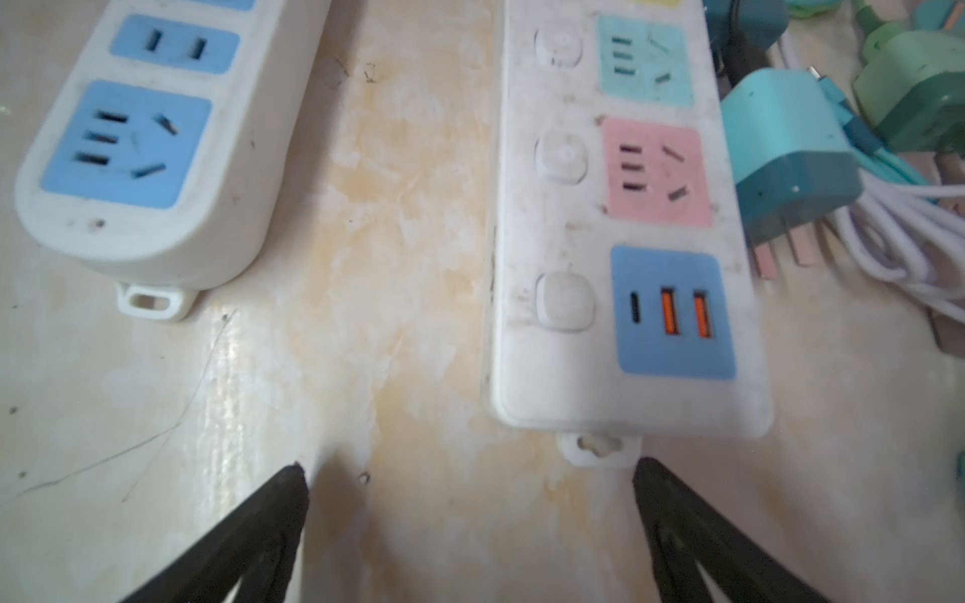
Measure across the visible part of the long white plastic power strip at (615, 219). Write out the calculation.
Real span ≈ 7.4 cm
Edges: (495, 219), (740, 219)
Span in pixels = 740 - 495 = 245 px
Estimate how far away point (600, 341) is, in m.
0.09
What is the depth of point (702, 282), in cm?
9.3
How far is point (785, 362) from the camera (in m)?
0.13
